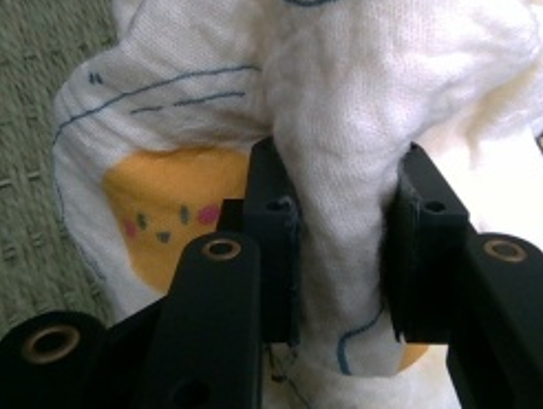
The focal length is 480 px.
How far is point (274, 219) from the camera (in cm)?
7.7
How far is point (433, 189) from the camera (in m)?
0.080
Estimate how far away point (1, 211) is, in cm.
19.6
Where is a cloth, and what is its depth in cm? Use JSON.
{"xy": [354, 16], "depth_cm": 7.7}
